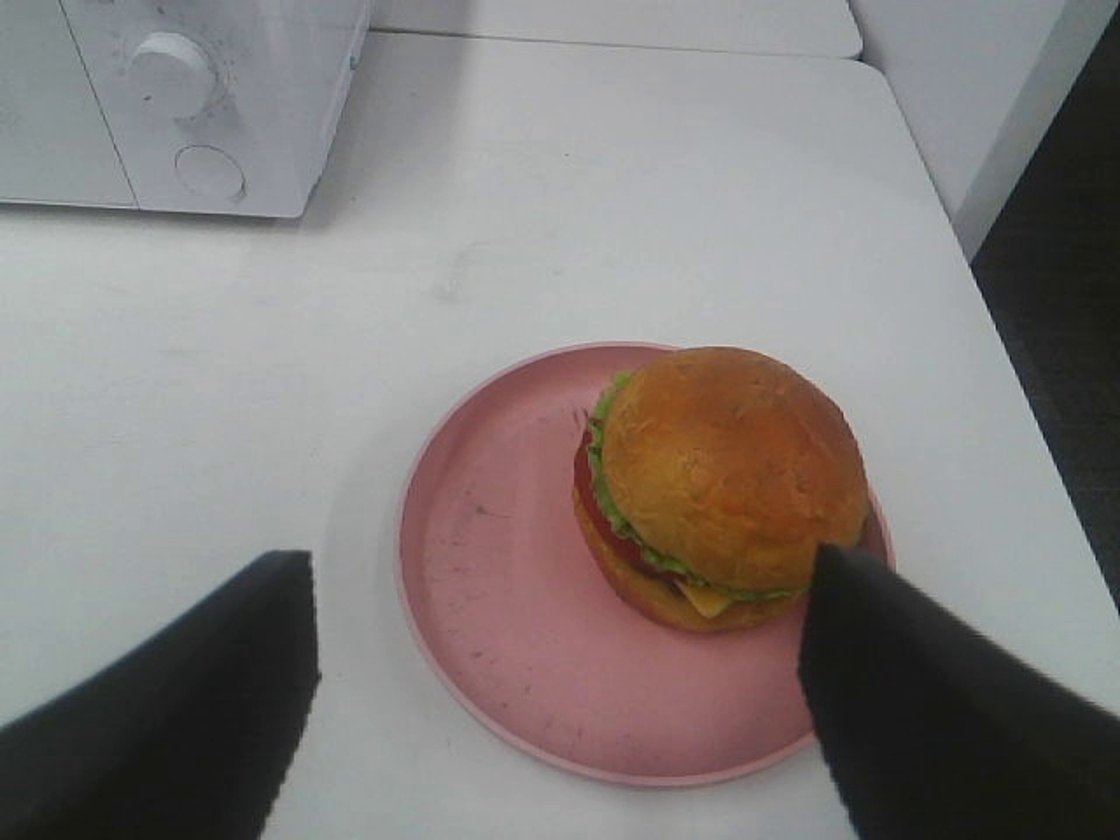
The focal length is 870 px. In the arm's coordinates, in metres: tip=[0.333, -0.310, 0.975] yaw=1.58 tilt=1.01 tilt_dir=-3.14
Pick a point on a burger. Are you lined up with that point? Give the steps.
Burger: pixel (727, 492)
Spot straight below the gripper: below the image
Error right in the image ≈ 0.064 m
Error up in the image ≈ 0.108 m
Image right, in the arm's axes = (cos(yaw), sin(yaw)) = (cos(1.58), sin(1.58)) = (-0.009, 1.000)
Image up, in the arm's axes = (-sin(yaw), cos(yaw)) = (-1.000, -0.009)
Move = error right × image right + error up × image up = 0.064 × (-0.009, 1.000) + 0.108 × (-1.000, -0.009) = (-0.109, 0.063) m
Target = tip + move = (0.333, -0.310) + (-0.109, 0.063) = (0.224, -0.247) m
Distance to move = √((-0.109)² + 0.063²) = 0.126 m
Lined up (within 0.02 m)? 0.126 ≥ 0.02, so no
